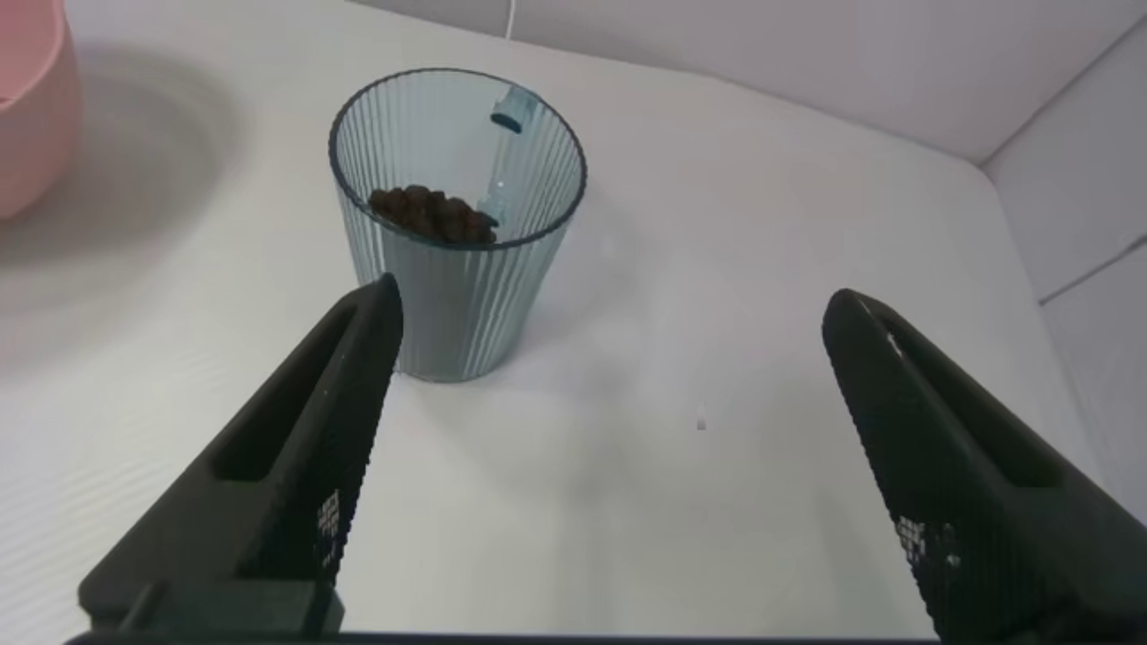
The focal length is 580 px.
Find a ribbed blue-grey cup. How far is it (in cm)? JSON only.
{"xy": [448, 131], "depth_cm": 24.0}
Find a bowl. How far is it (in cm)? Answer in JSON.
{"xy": [42, 144], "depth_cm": 22.2}
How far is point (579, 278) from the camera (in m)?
0.315
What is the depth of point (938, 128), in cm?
46.2
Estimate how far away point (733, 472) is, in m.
0.276
